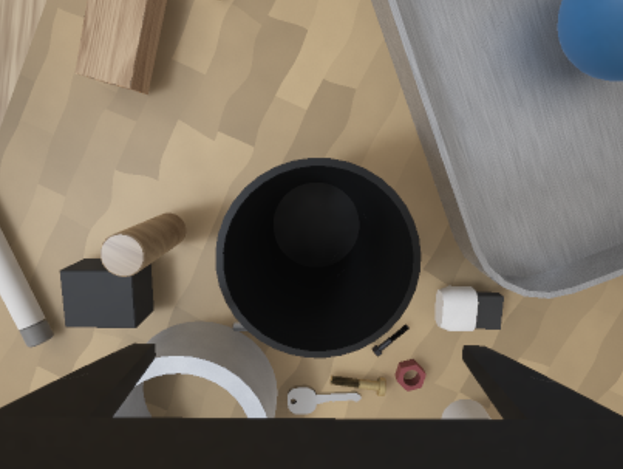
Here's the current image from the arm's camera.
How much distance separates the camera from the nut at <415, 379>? 28.1cm
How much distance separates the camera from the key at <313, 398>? 28.4cm
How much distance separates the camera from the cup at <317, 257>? 26.6cm
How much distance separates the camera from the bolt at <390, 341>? 27.5cm
